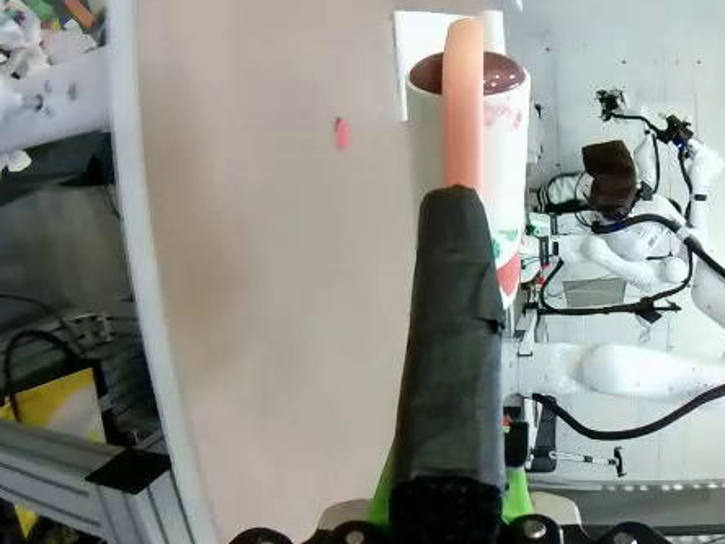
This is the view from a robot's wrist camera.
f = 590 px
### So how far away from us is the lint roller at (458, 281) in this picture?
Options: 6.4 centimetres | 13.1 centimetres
13.1 centimetres

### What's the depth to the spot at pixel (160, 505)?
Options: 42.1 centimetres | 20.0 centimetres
42.1 centimetres

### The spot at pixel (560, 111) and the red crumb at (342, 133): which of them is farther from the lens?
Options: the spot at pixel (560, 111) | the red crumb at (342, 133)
the spot at pixel (560, 111)

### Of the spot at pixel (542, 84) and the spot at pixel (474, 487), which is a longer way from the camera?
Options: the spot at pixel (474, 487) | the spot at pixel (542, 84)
the spot at pixel (542, 84)

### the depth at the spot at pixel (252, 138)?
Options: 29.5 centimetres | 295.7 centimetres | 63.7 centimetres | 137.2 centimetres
29.5 centimetres

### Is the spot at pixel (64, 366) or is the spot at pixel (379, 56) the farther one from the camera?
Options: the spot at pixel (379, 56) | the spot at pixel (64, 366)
the spot at pixel (64, 366)

